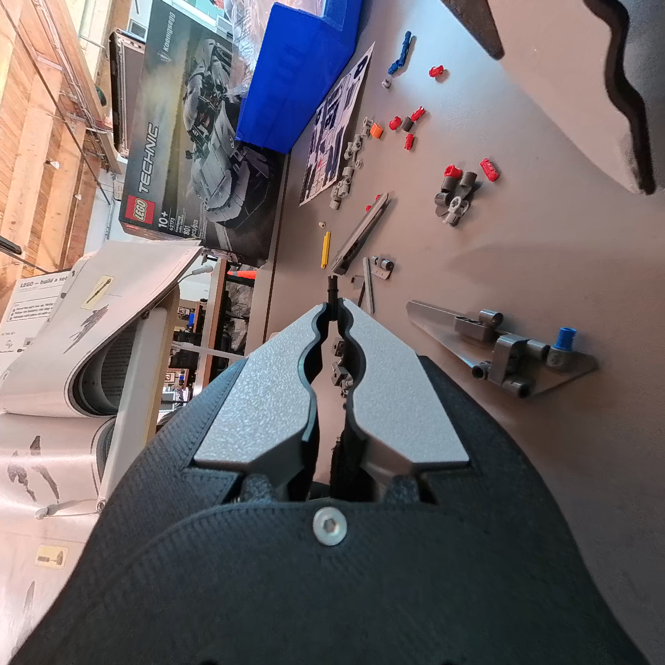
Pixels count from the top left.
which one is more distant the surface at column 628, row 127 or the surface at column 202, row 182 The surface at column 202, row 182
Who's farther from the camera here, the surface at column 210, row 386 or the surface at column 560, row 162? The surface at column 560, row 162
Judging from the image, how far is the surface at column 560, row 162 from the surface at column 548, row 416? 112 millimetres
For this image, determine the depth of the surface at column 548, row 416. 115 millimetres
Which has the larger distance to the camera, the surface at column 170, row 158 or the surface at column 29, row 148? The surface at column 29, row 148
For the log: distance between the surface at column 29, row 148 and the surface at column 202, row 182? 6326 millimetres
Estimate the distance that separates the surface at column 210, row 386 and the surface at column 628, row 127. 144 millimetres
